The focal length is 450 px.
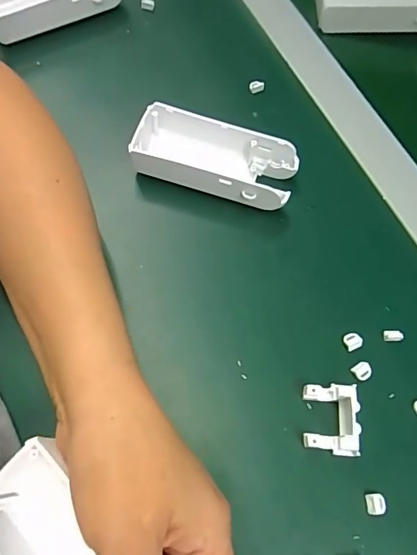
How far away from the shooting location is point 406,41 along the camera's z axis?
41.5cm

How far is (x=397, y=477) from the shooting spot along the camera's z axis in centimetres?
24.3

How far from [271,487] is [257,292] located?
11.5 cm

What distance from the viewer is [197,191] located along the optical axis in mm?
311

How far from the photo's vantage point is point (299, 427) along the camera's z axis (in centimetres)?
25.2

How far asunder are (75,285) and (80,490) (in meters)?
0.085

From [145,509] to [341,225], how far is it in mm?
226

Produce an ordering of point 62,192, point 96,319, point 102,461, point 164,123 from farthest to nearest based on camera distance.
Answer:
1. point 164,123
2. point 62,192
3. point 96,319
4. point 102,461

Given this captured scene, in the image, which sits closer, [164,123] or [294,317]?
[294,317]

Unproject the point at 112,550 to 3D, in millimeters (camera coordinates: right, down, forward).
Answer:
(-34, 96, 152)

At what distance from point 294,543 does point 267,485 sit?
3.1 cm

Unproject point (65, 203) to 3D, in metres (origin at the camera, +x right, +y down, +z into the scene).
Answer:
(-0.071, -0.036, 0.222)

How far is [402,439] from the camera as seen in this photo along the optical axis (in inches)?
9.93

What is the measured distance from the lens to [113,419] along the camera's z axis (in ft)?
0.559

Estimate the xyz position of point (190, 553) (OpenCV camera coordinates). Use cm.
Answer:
(-0.7, 11.0, 17.2)

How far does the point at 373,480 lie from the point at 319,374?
6.4 cm

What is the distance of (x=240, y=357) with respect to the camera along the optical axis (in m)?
0.266

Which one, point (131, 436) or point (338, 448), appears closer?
point (131, 436)

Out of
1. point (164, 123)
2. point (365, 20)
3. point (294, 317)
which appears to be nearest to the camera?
point (294, 317)

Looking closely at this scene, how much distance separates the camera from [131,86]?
36.8 centimetres

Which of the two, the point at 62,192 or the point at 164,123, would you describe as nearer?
the point at 62,192

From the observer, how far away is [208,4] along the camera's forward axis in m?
0.383

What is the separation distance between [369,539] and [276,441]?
68 mm
